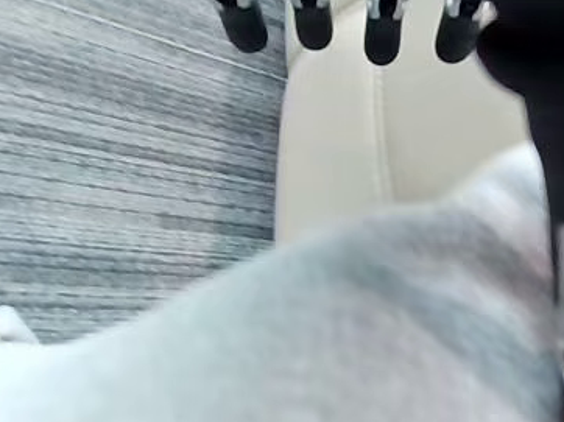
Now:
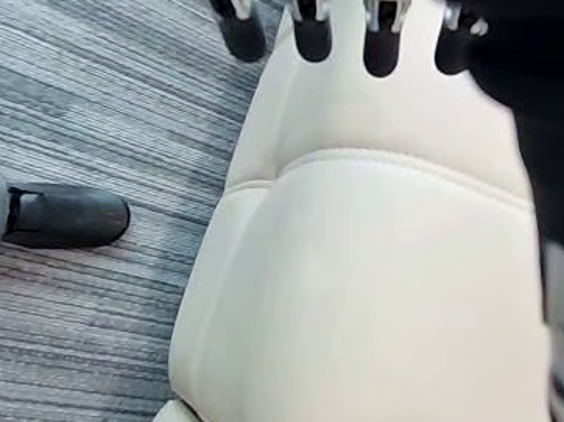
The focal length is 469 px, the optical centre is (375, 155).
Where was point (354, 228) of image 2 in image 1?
out of view
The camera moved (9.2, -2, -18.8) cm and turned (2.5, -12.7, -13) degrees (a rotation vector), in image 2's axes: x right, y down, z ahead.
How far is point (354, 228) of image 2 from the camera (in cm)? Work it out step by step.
Same point in image 1: out of view, so can't triangulate
Depth by eye ~ 26.5 cm
